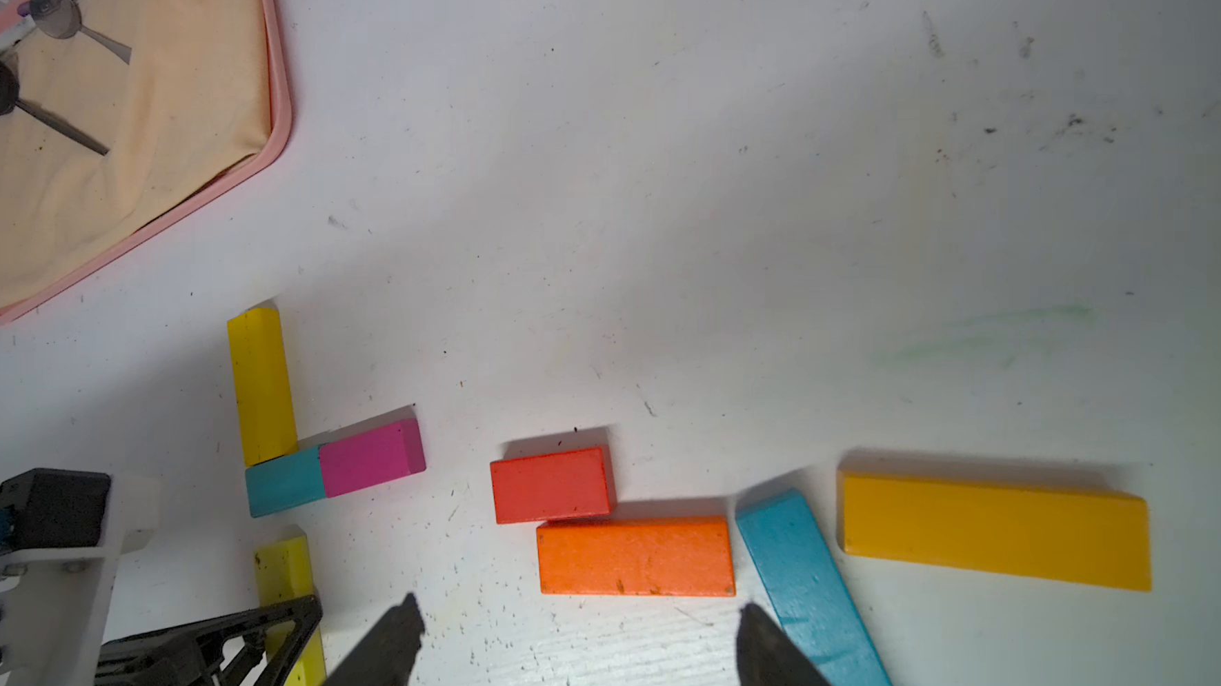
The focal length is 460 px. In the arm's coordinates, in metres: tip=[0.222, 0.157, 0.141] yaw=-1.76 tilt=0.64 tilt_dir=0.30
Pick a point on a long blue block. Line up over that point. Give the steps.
Long blue block: at (822, 607)
Where the gripper would land: (660, 507)
Offset right in the image ~ 0.066 m
Offset up in the image ~ -0.031 m
Image right, in the arm's axes = (cos(yaw), sin(yaw)) = (cos(-1.76), sin(-1.76)) = (-0.188, -0.982)
Image up, in the arm's axes = (-sin(yaw), cos(yaw)) = (0.982, -0.188)
Move = offset right * image right + offset up * image up = 0.066 * (-0.188, -0.982) + (-0.031) * (0.982, -0.188) = (-0.043, -0.059) m
Goal = tip + move = (0.222, 0.157) + (-0.043, -0.059) = (0.179, 0.098) m
Length of the move = sqrt((-0.043)**2 + (-0.059)**2) = 0.073 m
Lined up before moving (within 0.02 m)? 0.073 >= 0.02, so no
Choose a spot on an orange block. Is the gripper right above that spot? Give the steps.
Orange block: at (636, 556)
Where the gripper would land: (660, 507)
Offset right in the image ~ -0.009 m
Offset up in the image ~ -0.019 m
Image right, in the arm's axes = (cos(yaw), sin(yaw)) = (cos(-1.76), sin(-1.76)) = (-0.188, -0.982)
Image up, in the arm's axes = (-sin(yaw), cos(yaw)) = (0.982, -0.188)
Move = offset right * image right + offset up * image up = -0.009 * (-0.188, -0.982) + (-0.019) * (0.982, -0.188) = (-0.017, 0.012) m
Goal = tip + move = (0.222, 0.157) + (-0.017, 0.012) = (0.205, 0.169) m
Length of the move = sqrt((-0.017)**2 + 0.012**2) = 0.021 m
Lined up (within 0.02 m)? 0.021 >= 0.02, so no
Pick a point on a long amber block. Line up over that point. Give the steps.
Long amber block: at (993, 531)
Where the gripper would land: (660, 507)
Offset right in the image ~ 0.123 m
Offset up in the image ~ 0.002 m
Image right, in the arm's axes = (cos(yaw), sin(yaw)) = (cos(-1.76), sin(-1.76)) = (-0.188, -0.982)
Image up, in the arm's axes = (-sin(yaw), cos(yaw)) = (0.982, -0.188)
Move = offset right * image right + offset up * image up = 0.123 * (-0.188, -0.982) + 0.002 * (0.982, -0.188) = (-0.021, -0.121) m
Goal = tip + move = (0.222, 0.157) + (-0.021, -0.121) = (0.201, 0.036) m
Length of the move = sqrt((-0.021)**2 + (-0.121)**2) = 0.123 m
Lined up before moving (within 0.02 m)? 0.123 >= 0.02, so no
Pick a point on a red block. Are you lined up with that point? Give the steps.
Red block: at (550, 485)
Where the gripper would land: (660, 507)
Offset right in the image ~ -0.051 m
Offset up in the image ~ 0.009 m
Image right, in the arm's axes = (cos(yaw), sin(yaw)) = (cos(-1.76), sin(-1.76)) = (-0.188, -0.982)
Image up, in the arm's axes = (-sin(yaw), cos(yaw)) = (0.982, -0.188)
Move = offset right * image right + offset up * image up = -0.051 * (-0.188, -0.982) + 0.009 * (0.982, -0.188) = (0.018, 0.048) m
Goal = tip + move = (0.222, 0.157) + (0.018, 0.048) = (0.240, 0.205) m
Length of the move = sqrt(0.018**2 + 0.048**2) = 0.051 m
Lined up (within 0.02 m)? 0.051 >= 0.02, so no
